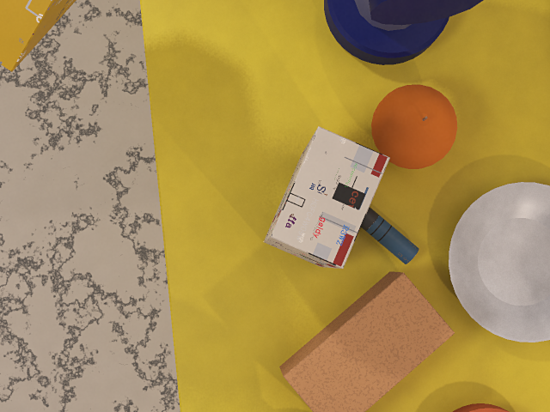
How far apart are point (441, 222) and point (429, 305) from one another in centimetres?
10.7

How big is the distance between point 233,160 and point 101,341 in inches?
31.68

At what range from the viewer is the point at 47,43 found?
147.6cm

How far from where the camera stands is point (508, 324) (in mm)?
742

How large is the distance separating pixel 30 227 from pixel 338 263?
100.6cm

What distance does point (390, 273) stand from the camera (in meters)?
0.74

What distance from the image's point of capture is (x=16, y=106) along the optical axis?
1.46 m

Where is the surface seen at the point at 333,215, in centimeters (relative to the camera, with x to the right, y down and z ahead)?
(4.6, 0.8, 59.2)

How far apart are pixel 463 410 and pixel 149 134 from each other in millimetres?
921

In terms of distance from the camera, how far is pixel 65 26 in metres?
1.48

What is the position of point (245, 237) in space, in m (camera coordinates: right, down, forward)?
(-0.030, 0.031, 0.750)

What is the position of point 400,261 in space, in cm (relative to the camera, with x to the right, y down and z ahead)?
(12.7, 5.6, 75.6)

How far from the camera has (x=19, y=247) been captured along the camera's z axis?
1.45 m

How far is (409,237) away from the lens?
75.8cm

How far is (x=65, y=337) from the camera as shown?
4.714 feet

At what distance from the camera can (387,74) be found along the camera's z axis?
76.9 cm

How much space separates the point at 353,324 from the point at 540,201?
0.768ft
